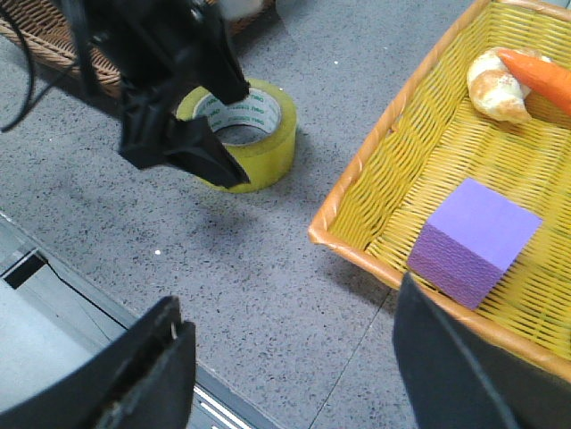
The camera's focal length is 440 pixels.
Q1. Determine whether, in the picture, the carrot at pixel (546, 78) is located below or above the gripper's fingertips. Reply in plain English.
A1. In the picture, the carrot at pixel (546, 78) is above the gripper's fingertips.

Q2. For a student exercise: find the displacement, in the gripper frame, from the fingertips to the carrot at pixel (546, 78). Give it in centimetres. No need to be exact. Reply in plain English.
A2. Measured from the fingertips in the gripper frame, the carrot at pixel (546, 78) lies 24 cm to the right, 4 cm up and 34 cm forward.

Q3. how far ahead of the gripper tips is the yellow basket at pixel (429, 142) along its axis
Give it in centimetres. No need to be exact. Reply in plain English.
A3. In the gripper's forward direction, the gap from the tips to the yellow basket at pixel (429, 142) measures 33 cm.

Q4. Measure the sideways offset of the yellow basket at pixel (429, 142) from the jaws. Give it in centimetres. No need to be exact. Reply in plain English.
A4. Measured left/right from the fingertips, the yellow basket at pixel (429, 142) sits 14 cm to the right.

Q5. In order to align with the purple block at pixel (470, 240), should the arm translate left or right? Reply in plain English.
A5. To center on the purple block at pixel (470, 240), the arm must translate right.

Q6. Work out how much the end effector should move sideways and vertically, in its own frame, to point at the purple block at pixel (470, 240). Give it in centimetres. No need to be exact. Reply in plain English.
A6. The in-plane displacement from the gripper axis to the purple block at pixel (470, 240) amounts to 12 cm to the right and 6 cm down.

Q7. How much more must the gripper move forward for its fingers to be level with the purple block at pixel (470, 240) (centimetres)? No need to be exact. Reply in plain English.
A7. The along-axis distance from the fingertips to the purple block at pixel (470, 240) works out to 18 cm.

